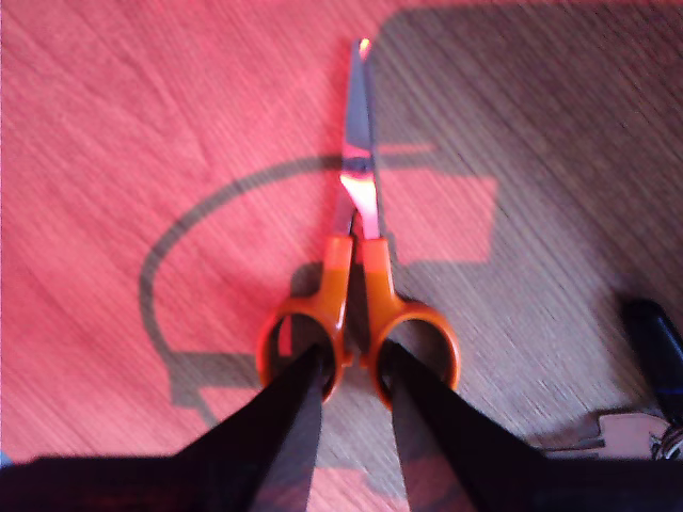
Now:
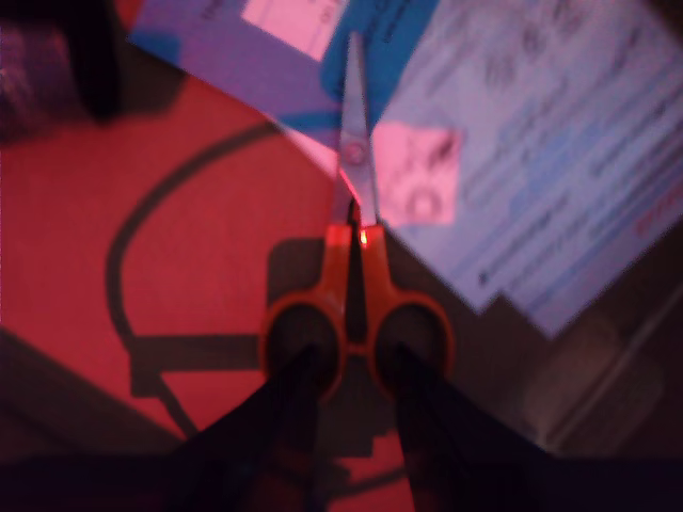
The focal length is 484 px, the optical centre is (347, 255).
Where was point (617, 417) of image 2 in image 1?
out of view
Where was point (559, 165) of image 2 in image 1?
out of view
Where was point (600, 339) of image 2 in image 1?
out of view
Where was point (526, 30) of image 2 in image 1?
out of view
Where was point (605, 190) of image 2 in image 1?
out of view
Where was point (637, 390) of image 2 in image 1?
out of view
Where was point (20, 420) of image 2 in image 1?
out of view
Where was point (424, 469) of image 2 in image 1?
on the gripper
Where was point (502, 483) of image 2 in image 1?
on the gripper
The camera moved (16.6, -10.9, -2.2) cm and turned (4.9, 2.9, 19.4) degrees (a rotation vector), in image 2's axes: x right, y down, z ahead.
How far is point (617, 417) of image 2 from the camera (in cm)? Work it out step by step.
Match in image 1: out of view, so can't triangulate
Depth by eye ≈ 14.0 cm
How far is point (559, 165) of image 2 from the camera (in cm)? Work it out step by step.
Match in image 1: out of view, so can't triangulate
Depth by eye ≈ 12.7 cm
